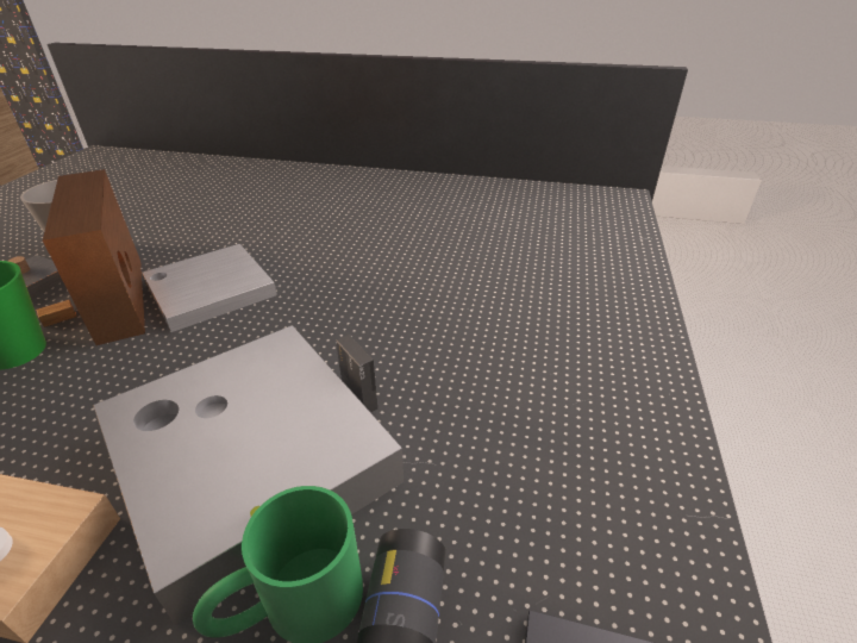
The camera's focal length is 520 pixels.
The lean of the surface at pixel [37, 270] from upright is 90 deg.
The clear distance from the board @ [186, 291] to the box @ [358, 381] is 19.6cm.
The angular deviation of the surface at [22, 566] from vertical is 90 deg.
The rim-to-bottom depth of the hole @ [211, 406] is 0.9cm.
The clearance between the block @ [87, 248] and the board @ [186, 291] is 0.5cm.
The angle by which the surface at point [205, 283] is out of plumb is 90 deg.
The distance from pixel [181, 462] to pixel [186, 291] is 28.9cm.
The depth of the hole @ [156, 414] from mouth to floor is 1.8cm.
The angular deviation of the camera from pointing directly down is 53 deg.
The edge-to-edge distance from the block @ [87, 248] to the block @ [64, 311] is 2.2cm.
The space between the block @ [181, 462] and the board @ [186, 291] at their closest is 12.6cm.
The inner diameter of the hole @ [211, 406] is 2.6cm.
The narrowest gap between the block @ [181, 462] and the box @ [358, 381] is 1.2cm.
